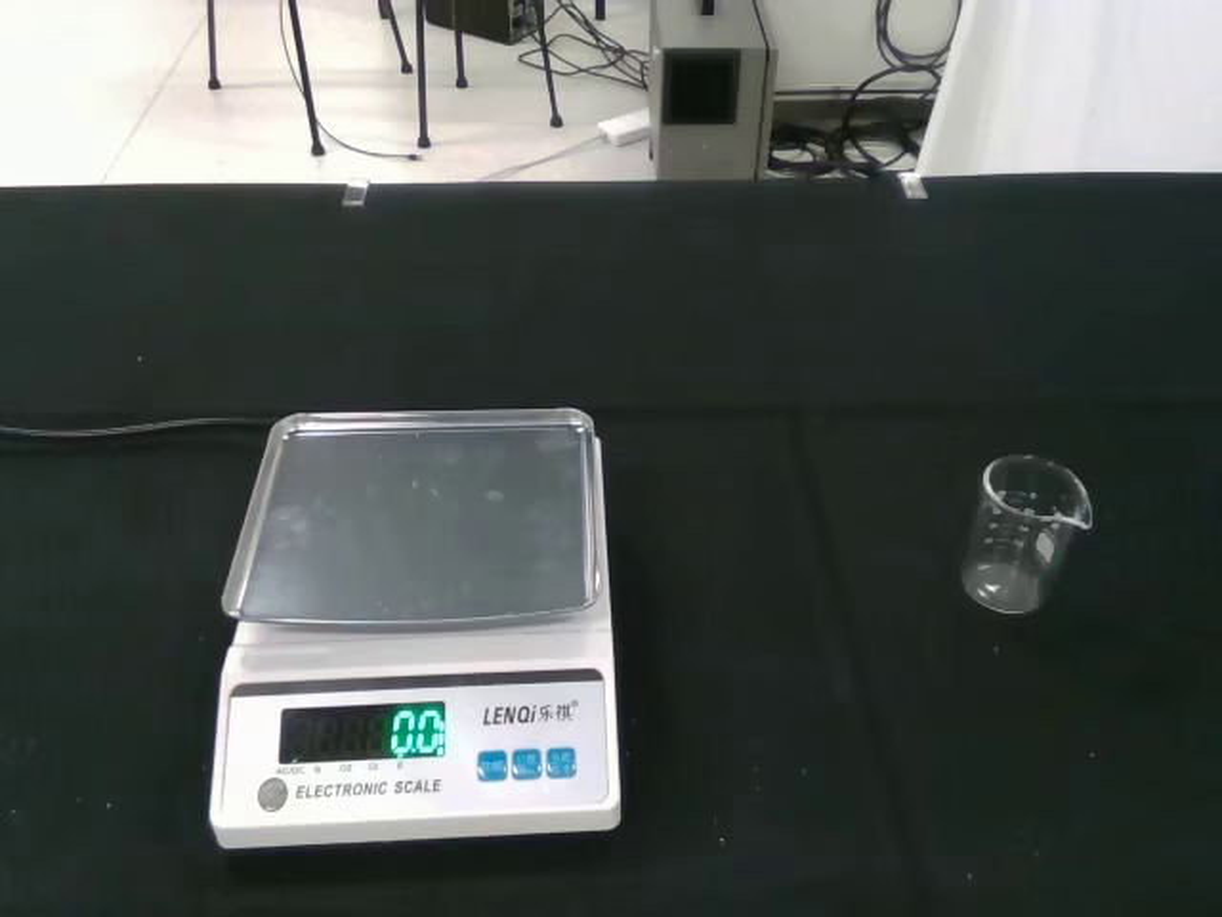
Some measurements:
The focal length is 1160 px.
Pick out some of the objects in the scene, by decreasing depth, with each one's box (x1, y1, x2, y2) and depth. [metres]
- black cable: [517, 0, 649, 90], 3.030 m
- white power strip: [598, 109, 651, 147], 2.722 m
- gray computer tower: [649, 0, 779, 180], 2.130 m
- clear glass beaker: [962, 455, 1092, 613], 0.661 m
- white electronic scale: [210, 411, 621, 848], 0.573 m

